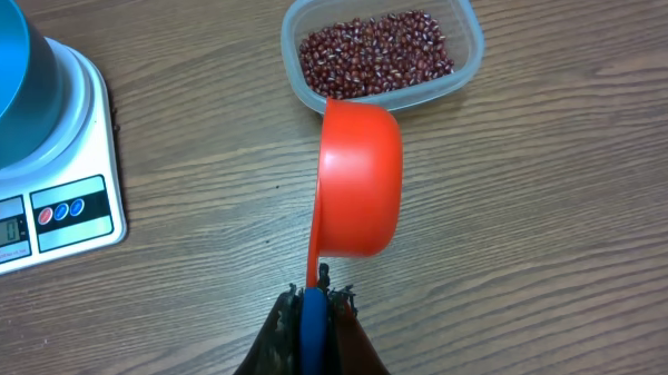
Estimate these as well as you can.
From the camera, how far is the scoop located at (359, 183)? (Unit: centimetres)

Around 10.1 cm

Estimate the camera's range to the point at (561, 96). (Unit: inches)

Around 14.2 in

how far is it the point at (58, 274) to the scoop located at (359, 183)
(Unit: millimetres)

Around 345 mm

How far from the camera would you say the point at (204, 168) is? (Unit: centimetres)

Around 34.2 cm

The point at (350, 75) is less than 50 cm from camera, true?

Yes

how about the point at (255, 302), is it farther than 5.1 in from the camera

Yes

